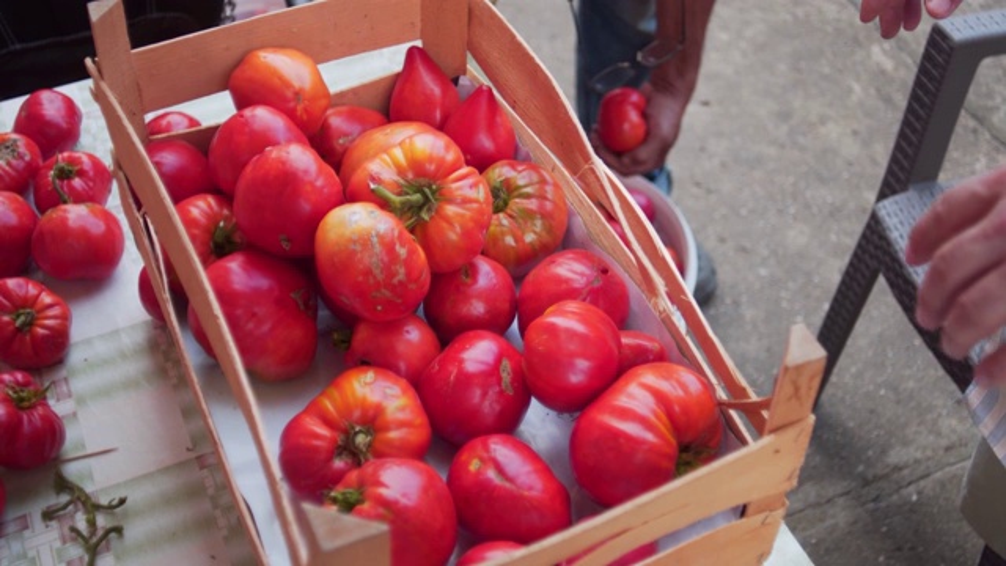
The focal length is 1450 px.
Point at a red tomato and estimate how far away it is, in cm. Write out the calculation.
Pixel: (645, 433)
Edge pixels: (576, 478), (711, 387)
Size in pixels = √((711 - 576)² + (478 - 387)²) = 163 px
Physical size ≈ 10.7 cm
Distance = focal length · physical size / size in pixels = 1450 · 10.7 / 163 = 95.2 cm
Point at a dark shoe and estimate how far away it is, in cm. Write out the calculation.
Pixel: (704, 277)
Edge pixels: (700, 244), (704, 305)
Size in pixels = √((704 - 700)² + (305 - 244)²) = 61 px
Physical size ≈ 7.5 cm
Distance = focal length · physical size / size in pixels = 1450 · 7.5 / 61 = 178.3 cm
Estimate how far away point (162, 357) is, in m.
1.13
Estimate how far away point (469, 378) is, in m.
0.98
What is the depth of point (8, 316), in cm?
109.3
